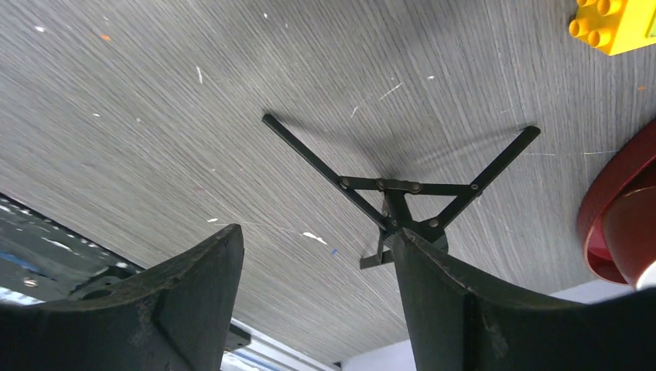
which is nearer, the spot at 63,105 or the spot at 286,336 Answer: the spot at 63,105
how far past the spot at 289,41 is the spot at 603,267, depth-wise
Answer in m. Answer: 0.162 metres
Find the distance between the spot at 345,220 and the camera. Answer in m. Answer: 0.289 metres
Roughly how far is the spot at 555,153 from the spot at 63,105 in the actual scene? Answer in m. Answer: 0.339 metres
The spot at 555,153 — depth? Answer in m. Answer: 0.257 metres
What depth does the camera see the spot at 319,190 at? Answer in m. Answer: 0.261 metres
